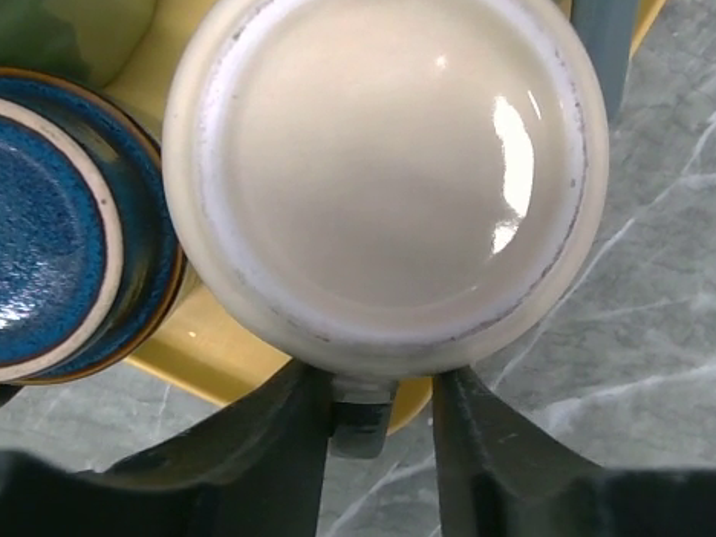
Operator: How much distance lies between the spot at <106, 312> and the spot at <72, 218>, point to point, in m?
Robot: ~0.018 meters
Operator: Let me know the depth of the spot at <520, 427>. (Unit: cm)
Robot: ~9.0 centimeters
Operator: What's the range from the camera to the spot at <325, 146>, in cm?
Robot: ~10.4 centimeters
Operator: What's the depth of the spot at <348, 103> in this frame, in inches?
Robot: ~4.1 inches
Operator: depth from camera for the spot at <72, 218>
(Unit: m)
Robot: ~0.109 meters
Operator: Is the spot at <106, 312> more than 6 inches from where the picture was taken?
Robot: no
